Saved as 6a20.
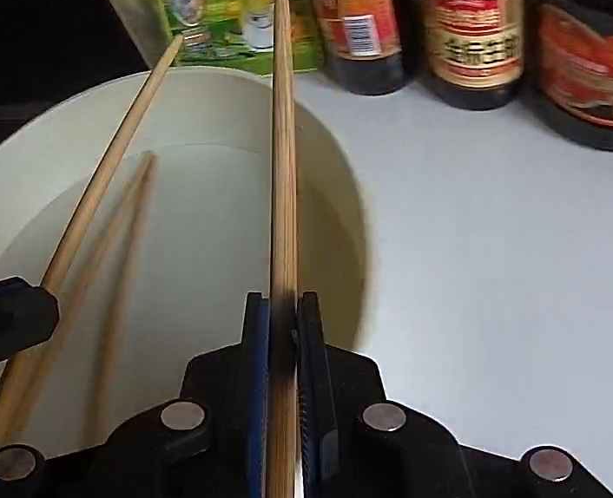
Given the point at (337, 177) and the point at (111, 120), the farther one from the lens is the point at (111, 120).
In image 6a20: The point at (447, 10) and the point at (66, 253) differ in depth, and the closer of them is the point at (66, 253).
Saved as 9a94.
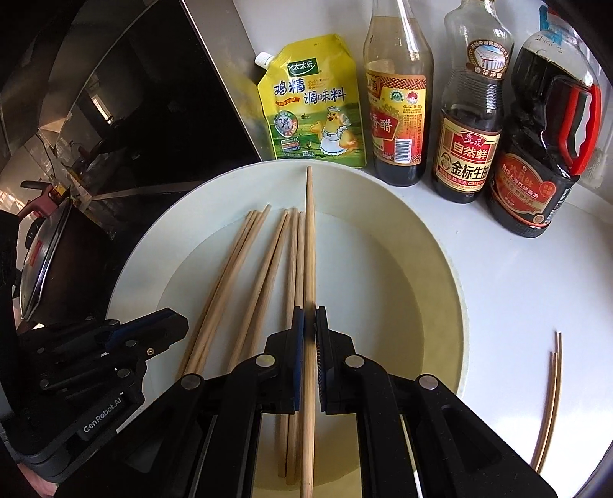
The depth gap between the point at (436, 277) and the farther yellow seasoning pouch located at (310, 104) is 10.8 cm.
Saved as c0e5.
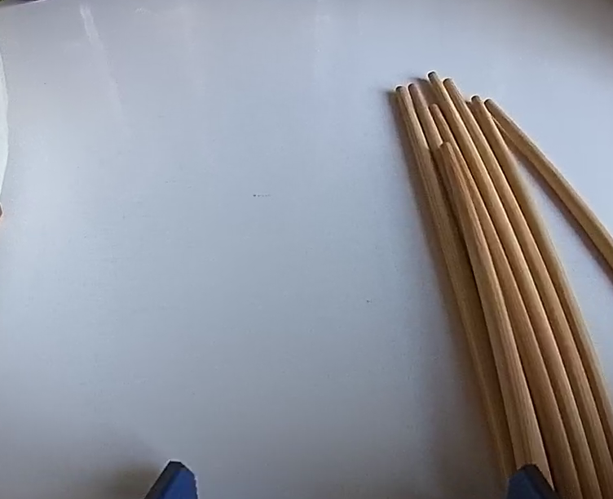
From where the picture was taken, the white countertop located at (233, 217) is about 16.8 cm away.
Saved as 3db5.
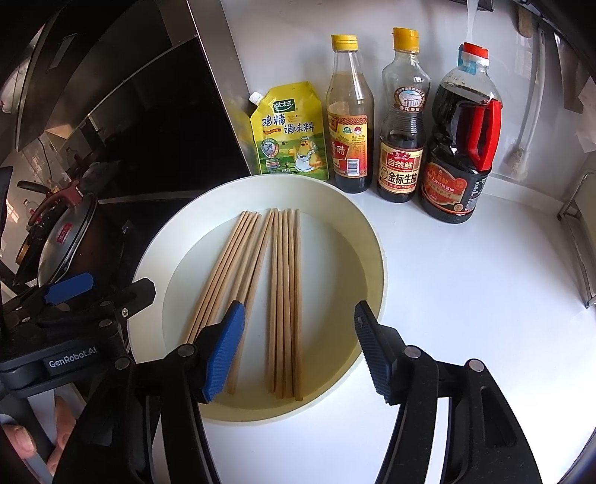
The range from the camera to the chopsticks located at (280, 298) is 24.4 cm.
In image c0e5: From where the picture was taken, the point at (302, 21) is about 24.0 cm away.
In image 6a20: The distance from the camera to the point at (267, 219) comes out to 29.0 cm.
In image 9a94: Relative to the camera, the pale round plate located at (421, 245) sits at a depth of 14.0 cm.
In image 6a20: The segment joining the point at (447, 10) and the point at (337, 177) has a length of 11.7 cm.
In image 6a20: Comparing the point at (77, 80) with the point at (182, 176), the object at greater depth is the point at (77, 80).
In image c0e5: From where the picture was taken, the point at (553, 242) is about 16.4 cm away.
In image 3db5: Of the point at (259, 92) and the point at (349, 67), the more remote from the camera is the point at (259, 92).
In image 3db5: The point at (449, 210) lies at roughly 27.3 cm from the camera.
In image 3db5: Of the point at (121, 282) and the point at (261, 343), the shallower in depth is the point at (261, 343).
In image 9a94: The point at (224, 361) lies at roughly 17.5 cm from the camera.
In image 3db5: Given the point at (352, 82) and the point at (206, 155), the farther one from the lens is the point at (206, 155).
